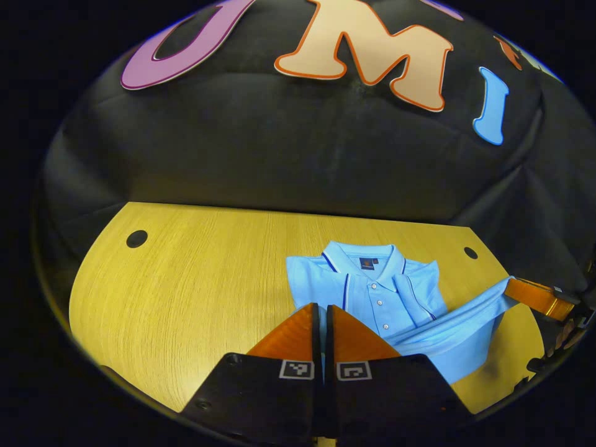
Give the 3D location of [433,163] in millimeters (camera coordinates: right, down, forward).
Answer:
(292, -154, 343)

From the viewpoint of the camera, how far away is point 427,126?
0.929ft

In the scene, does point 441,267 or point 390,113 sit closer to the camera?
point 390,113

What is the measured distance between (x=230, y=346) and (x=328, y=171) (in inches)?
14.36

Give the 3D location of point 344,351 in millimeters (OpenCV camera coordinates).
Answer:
(20, 72, 77)

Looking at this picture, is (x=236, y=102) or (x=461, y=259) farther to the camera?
(x=461, y=259)

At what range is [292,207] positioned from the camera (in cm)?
42.4

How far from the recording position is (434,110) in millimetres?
254

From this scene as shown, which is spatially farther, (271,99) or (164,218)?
(164,218)

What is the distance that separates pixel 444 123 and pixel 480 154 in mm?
170

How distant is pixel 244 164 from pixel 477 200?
0.651 meters

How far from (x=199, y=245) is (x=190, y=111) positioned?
272mm

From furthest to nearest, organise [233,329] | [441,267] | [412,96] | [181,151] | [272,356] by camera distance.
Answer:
[441,267]
[181,151]
[412,96]
[233,329]
[272,356]

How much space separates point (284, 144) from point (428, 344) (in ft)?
1.359

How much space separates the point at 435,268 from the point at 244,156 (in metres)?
0.432

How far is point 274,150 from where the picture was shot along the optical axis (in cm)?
32.8

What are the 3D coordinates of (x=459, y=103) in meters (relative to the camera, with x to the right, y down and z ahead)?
(0.317, -0.291, 0.231)

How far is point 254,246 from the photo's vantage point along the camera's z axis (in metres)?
0.350

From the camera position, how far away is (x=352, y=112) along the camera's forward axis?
0.277m

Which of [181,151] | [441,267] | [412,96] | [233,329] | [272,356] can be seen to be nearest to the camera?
[272,356]

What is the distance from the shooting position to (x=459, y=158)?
32.5 centimetres

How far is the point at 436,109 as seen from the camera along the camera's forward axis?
252 mm

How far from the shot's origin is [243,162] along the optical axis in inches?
13.42
